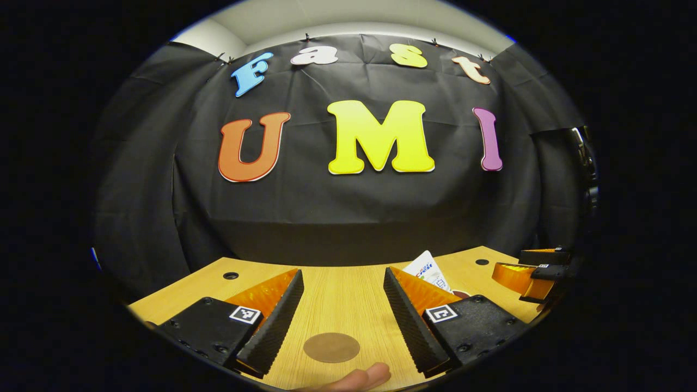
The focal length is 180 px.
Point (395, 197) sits 21 in from the camera.
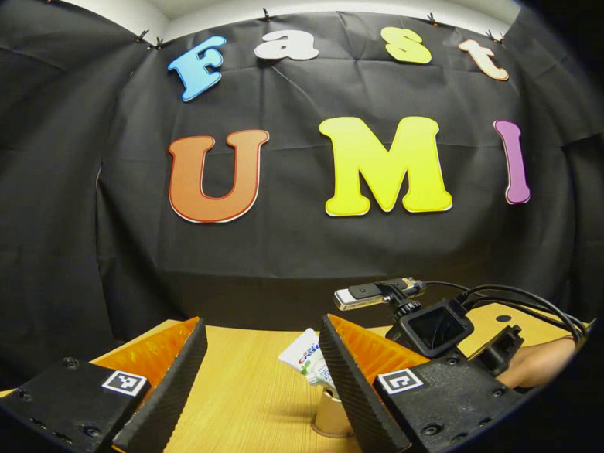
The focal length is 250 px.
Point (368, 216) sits 24 in from the camera.
